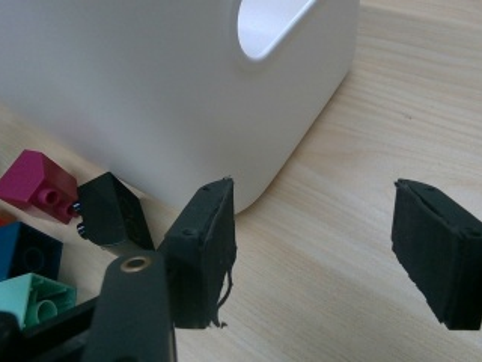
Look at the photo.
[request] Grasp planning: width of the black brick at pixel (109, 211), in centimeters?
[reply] I'd put it at 3.4 centimeters.
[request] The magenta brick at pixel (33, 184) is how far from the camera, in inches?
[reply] About 7.1 inches from the camera.
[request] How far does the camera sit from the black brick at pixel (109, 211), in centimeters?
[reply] It's about 16.4 centimeters away.
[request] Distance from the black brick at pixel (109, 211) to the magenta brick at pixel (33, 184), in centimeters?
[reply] 5.7 centimeters or so.
